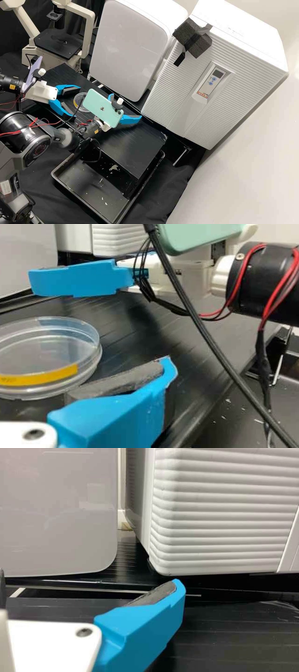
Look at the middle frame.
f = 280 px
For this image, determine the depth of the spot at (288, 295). 22.0 centimetres
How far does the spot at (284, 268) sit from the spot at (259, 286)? 2.1 centimetres
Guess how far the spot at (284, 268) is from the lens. 22.0 centimetres
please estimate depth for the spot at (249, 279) 23.4 centimetres
